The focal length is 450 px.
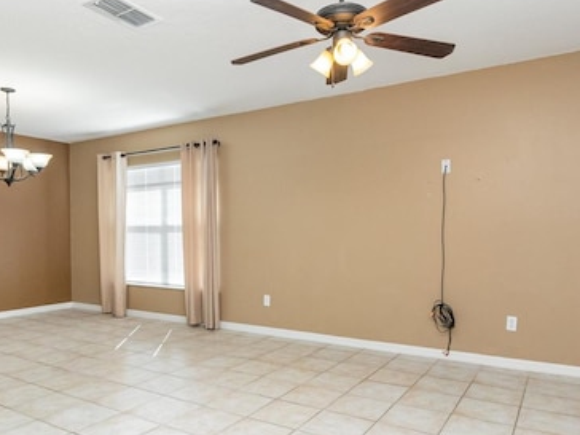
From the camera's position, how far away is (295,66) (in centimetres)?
394

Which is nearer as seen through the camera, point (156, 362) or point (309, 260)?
point (156, 362)

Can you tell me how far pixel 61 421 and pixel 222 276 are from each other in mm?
2860

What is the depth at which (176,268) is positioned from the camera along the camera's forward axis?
6071 mm

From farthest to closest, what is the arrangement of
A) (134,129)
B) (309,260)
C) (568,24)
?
(134,129)
(309,260)
(568,24)

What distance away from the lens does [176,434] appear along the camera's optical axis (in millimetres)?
2633

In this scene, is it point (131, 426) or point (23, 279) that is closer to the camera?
point (131, 426)

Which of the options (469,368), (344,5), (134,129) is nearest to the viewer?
(344,5)

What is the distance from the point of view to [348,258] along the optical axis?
470cm

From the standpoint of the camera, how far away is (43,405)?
3.04m

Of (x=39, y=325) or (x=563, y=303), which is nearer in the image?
(x=563, y=303)

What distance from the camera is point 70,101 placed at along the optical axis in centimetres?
482

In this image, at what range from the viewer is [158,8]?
2.88 meters

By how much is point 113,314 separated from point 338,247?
11.9ft

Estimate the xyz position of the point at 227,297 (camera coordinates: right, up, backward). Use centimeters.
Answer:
(-79, -100, -550)

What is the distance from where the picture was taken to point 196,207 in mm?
5594

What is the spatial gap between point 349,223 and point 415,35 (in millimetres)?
1938

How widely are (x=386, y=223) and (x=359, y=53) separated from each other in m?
2.40

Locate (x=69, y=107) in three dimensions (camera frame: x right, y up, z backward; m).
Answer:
(-2.51, 1.24, -5.07)

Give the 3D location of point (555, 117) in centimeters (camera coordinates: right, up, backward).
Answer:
(217, 81, -382)

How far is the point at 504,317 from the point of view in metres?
3.93

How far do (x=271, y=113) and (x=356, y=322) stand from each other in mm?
2528

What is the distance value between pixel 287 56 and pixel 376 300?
2452mm
